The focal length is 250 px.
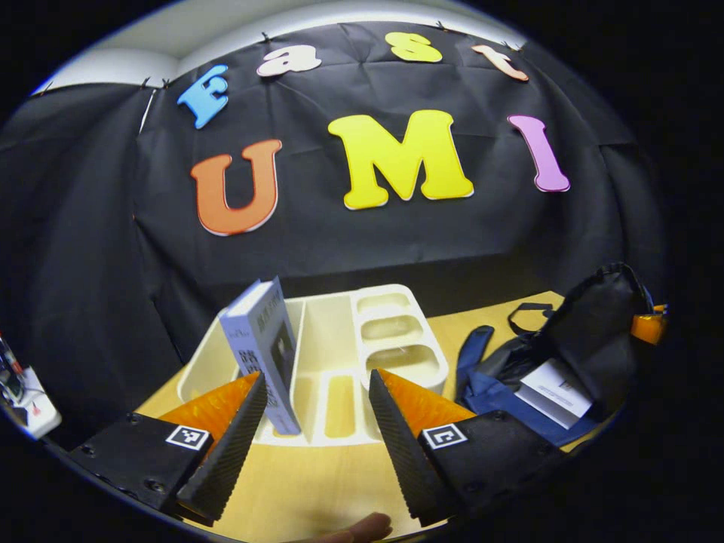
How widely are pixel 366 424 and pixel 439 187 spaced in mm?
593

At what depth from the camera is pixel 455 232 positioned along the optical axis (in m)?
0.58

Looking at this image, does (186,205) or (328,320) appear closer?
(328,320)

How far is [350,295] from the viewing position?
393mm

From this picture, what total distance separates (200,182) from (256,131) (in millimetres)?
237

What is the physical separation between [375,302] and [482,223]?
404mm

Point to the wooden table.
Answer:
[311, 490]

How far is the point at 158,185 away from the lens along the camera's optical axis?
1.655 ft

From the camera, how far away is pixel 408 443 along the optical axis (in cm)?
6.6

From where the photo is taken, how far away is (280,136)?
0.53 meters

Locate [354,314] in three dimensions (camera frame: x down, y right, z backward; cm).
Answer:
(7.1, -1.1, -34.7)

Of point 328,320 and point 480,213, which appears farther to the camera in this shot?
point 480,213

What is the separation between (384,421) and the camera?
9.6 cm

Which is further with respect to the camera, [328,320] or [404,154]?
[404,154]

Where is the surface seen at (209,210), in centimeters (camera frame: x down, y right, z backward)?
(-20.2, -42.1, -55.2)

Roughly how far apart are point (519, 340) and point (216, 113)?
1057mm

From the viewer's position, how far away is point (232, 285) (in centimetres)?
60.1

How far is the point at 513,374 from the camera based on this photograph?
0.30 meters
